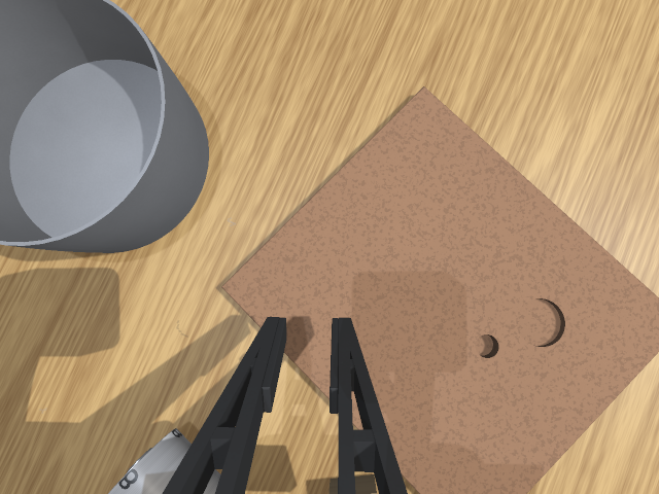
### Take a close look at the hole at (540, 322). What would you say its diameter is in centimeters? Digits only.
2

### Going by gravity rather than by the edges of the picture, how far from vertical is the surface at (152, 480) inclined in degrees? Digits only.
62

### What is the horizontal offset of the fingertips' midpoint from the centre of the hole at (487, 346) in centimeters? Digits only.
7

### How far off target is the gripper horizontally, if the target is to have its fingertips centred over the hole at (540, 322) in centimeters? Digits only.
9

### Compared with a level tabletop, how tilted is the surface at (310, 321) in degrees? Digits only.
0

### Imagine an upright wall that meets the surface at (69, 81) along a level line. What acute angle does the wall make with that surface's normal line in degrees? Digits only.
0

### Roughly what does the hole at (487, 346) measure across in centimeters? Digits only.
1

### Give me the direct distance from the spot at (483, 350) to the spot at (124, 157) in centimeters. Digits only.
18

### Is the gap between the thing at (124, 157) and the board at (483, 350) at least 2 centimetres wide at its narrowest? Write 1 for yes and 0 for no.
1

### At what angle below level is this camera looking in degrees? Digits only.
83

